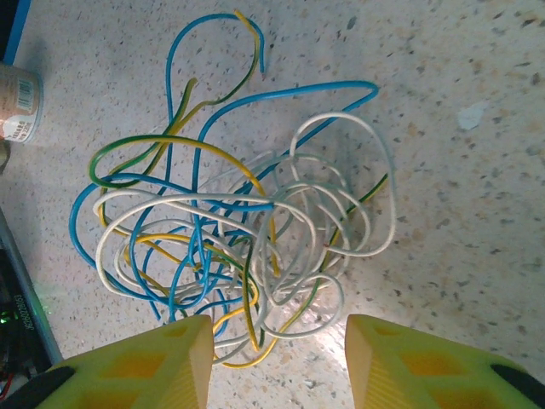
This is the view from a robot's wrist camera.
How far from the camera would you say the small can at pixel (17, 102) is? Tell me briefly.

Around 0.307 m.

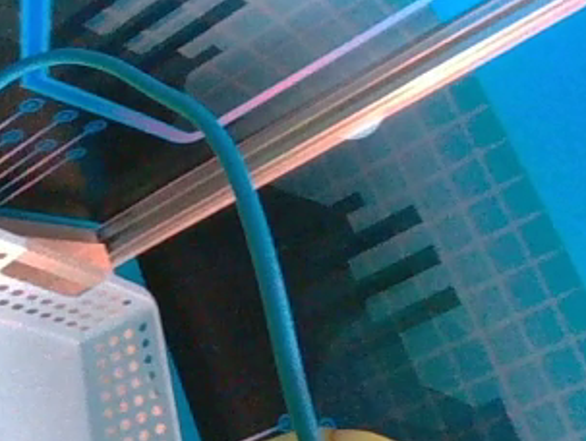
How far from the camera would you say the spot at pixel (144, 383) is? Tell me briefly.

Around 0.632 m.

